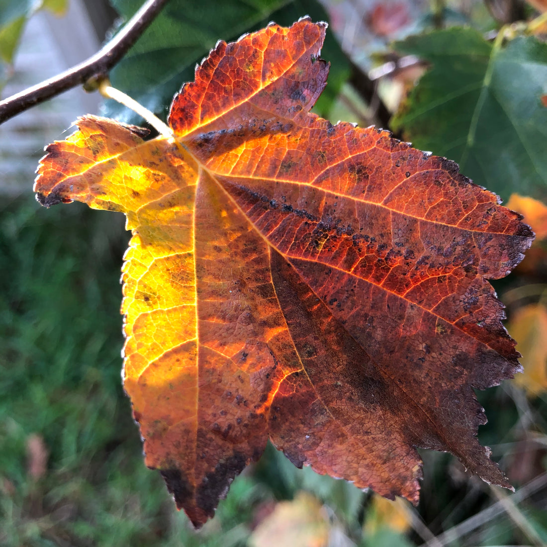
the brown leaf portion @ (296, 279) depth: 10.4 centimeters
the brown leaf portion @ (296, 279) physical width: 9.0 centimeters
